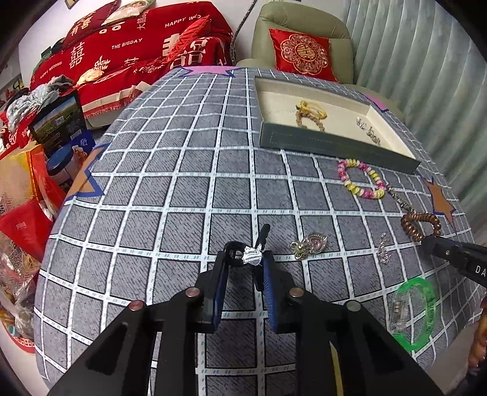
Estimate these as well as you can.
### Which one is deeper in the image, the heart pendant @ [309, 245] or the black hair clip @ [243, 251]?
Farther: the heart pendant

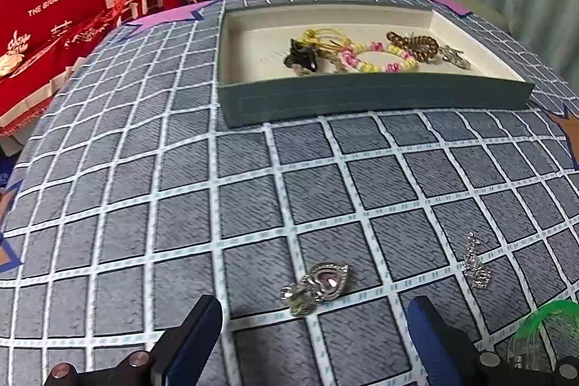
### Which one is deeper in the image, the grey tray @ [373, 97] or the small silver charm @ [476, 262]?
Farther: the grey tray

